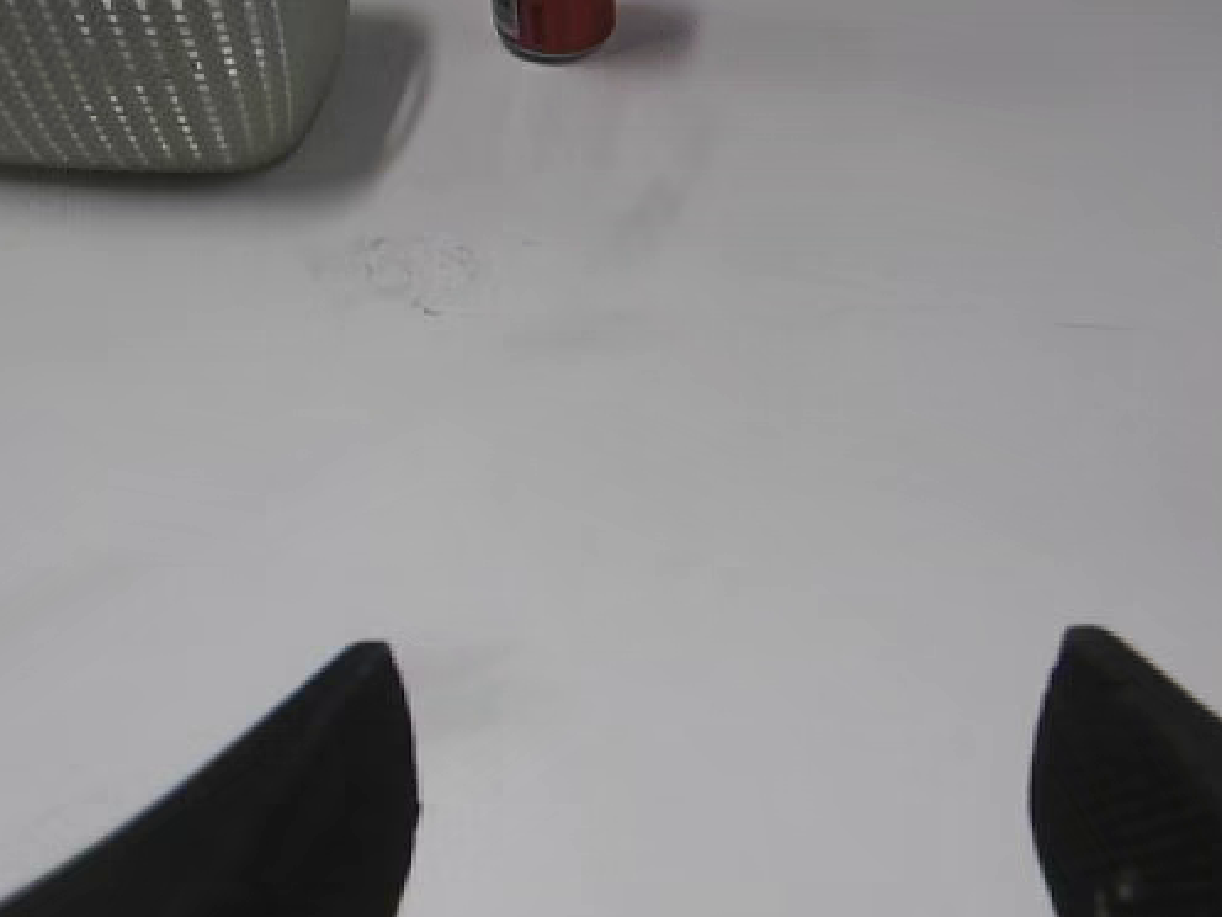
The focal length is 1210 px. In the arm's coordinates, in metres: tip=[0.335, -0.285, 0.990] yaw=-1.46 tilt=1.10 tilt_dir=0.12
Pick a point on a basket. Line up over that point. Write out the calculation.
Basket: pixel (84, 70)
Spot straight below the gripper: below the image
Error right in the image ≈ -0.223 m
Error up in the image ≈ 0.329 m
Image right, in the arm's axes = (cos(yaw), sin(yaw)) = (cos(-1.46), sin(-1.46)) = (0.111, -0.994)
Image up, in the arm's axes = (-sin(yaw), cos(yaw)) = (0.994, 0.111)
Move = error right · image right + error up · image up = -0.223 · (0.111, -0.994) + 0.329 · (0.994, 0.111) = (0.302, 0.258) m
New position = tip + move = (0.335, -0.285) + (0.302, 0.258) = (0.637, -0.027) m
Length of the move = √(0.302² + 0.258²) = 0.397 m
Lined up already (within 0.02 m)? 0.397 ≥ 0.02, so no
